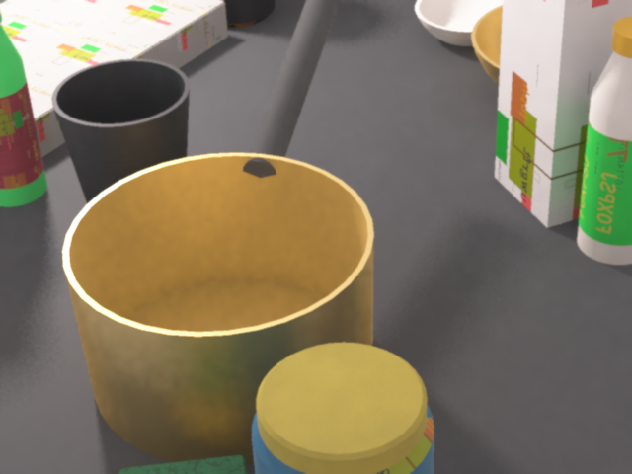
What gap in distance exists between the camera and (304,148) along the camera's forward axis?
0.949 metres

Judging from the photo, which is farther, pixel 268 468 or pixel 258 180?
pixel 258 180

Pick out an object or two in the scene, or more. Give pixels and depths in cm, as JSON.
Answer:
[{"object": "pot", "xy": [218, 276], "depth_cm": 81.5}]

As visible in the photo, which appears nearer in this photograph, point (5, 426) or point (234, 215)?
point (5, 426)

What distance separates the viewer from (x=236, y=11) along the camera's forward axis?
110.2cm

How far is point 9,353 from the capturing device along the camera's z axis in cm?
77.4

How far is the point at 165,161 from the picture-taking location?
823 millimetres

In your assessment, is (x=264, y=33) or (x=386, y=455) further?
(x=264, y=33)

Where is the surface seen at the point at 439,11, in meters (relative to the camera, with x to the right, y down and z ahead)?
(0.107, -0.194, 1.099)

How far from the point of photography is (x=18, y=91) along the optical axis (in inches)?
33.90

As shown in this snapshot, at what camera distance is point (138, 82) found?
0.865 meters

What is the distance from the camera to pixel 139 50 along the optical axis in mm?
1017

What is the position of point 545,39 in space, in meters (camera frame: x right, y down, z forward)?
(0.142, -0.122, 0.789)

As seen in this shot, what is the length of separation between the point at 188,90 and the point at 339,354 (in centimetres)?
27.8

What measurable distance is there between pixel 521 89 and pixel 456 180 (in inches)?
3.84

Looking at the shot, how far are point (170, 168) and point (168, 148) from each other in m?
0.058

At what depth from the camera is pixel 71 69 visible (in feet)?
3.269

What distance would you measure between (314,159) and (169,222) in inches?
7.27
